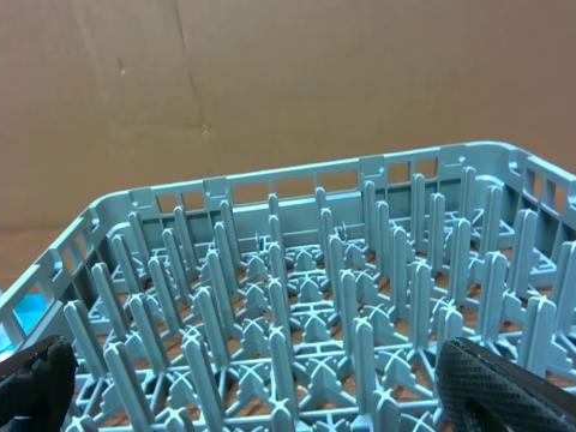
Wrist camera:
### Please give distance of the surface at (x=425, y=24) from the surface at (x=477, y=52). Measure in cm.
8.0

### Is the surface at (x=186, y=255) nearer than 20 cm to the camera or not?
Nope.

### camera to the surface at (x=425, y=24) distance pls
Measure in cm.
52.3

